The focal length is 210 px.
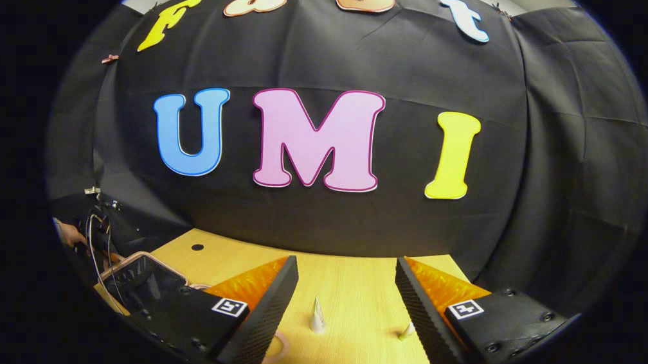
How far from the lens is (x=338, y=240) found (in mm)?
664

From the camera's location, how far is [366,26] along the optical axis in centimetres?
44.4

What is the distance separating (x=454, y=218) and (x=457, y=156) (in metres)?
0.25

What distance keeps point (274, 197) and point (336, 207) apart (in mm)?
191

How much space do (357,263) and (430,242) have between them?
27.6 centimetres

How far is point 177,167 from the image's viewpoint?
0.60m

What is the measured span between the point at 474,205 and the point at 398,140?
40.0 cm

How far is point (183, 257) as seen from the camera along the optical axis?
605 mm

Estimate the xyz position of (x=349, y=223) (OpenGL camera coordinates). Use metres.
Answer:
(0.078, -0.147, -0.631)

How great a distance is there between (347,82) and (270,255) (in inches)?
27.75

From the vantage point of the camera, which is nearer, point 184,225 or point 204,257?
point 204,257

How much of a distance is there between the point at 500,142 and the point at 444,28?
509 millimetres

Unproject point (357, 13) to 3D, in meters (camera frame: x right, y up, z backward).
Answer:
(0.086, 0.603, -0.431)

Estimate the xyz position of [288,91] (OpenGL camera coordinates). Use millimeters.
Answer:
(-102, 278, -509)

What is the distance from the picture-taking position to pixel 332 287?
21.75 inches

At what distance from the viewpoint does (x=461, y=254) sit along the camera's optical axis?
65.3cm

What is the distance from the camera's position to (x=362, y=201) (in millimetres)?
598

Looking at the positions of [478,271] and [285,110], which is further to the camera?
[478,271]

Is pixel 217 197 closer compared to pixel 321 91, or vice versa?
pixel 321 91

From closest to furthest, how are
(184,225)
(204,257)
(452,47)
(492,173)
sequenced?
(452,47) → (492,173) → (204,257) → (184,225)

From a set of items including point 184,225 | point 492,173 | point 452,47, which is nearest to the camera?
point 452,47

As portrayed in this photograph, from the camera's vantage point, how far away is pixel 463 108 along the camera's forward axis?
49.7 cm

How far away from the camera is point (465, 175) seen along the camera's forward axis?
0.56m
